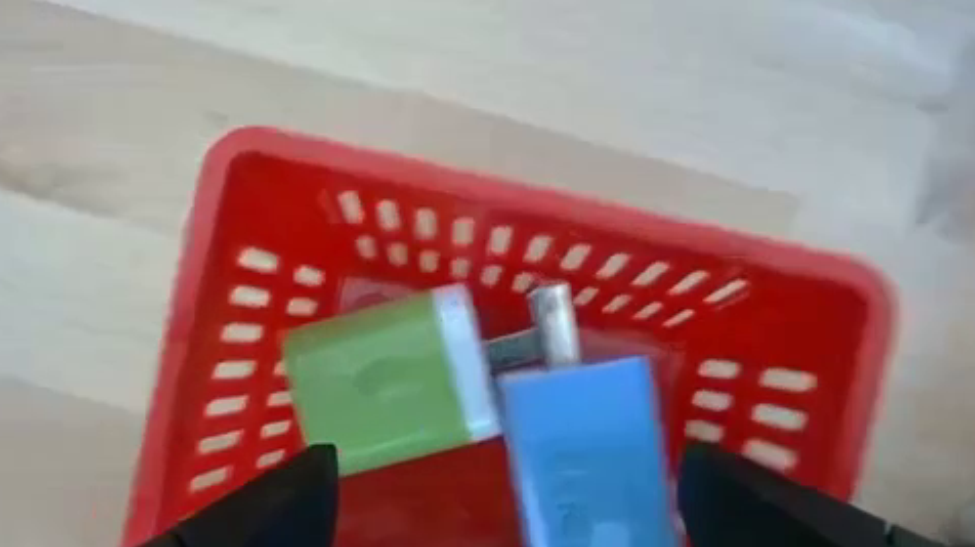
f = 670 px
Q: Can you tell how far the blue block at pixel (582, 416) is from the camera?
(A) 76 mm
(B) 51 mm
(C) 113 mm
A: C
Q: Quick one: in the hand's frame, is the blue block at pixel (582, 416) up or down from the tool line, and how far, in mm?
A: 7 mm up
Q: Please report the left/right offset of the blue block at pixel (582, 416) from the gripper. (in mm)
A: 11 mm to the right
